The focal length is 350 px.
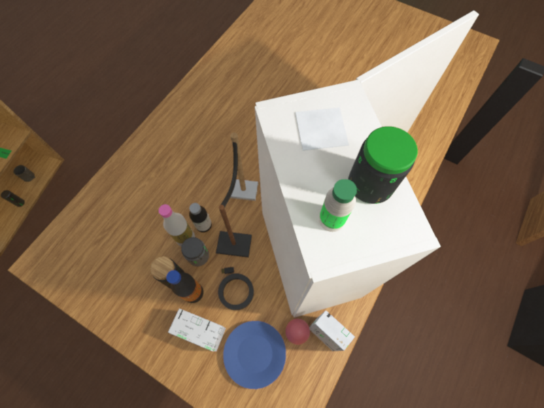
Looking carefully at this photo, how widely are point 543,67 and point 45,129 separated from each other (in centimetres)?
280.1

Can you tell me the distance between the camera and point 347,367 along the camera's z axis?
1743 millimetres

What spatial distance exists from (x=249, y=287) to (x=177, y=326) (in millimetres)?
220

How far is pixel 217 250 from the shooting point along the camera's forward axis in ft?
3.48

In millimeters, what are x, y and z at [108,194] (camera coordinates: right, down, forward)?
(-540, -30, 1151)

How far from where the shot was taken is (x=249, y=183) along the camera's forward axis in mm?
1151

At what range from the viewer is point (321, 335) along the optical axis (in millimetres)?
900

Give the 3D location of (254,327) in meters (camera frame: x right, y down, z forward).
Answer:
(-0.048, 0.344, 0.973)

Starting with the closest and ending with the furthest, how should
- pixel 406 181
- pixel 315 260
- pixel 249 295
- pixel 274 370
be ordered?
pixel 315 260 → pixel 406 181 → pixel 274 370 → pixel 249 295

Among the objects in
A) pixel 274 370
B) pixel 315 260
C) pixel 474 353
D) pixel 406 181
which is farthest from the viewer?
pixel 474 353

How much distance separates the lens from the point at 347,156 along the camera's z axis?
1.972 ft

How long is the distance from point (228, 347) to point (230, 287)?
16.5cm

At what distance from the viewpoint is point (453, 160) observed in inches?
86.01

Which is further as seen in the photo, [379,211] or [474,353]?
[474,353]

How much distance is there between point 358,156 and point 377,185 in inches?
2.01

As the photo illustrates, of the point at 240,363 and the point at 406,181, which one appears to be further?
the point at 240,363

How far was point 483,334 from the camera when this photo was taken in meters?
1.80

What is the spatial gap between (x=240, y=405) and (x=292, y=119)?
2.438 ft

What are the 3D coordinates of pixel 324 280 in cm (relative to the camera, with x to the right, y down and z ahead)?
(7.8, 11.5, 52.4)

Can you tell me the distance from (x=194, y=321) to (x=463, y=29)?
936mm

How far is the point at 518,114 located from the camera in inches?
92.82

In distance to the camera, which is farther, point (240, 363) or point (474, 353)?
point (474, 353)

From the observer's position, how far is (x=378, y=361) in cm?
175.4
